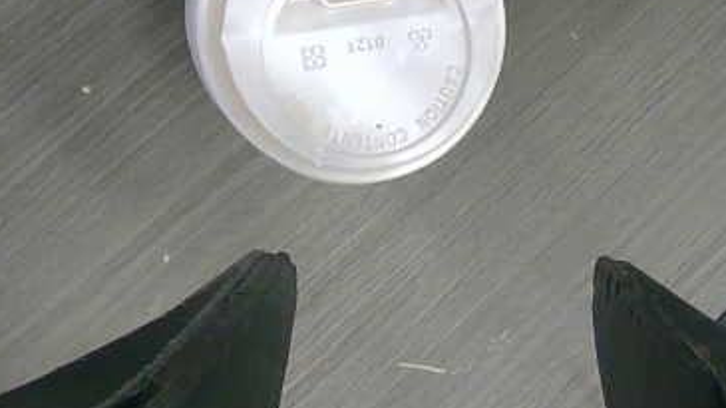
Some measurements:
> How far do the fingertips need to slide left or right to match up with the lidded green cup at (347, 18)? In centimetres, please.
left 2.6 cm
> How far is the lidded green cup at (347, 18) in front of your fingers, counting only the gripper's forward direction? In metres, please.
approx. 0.086 m
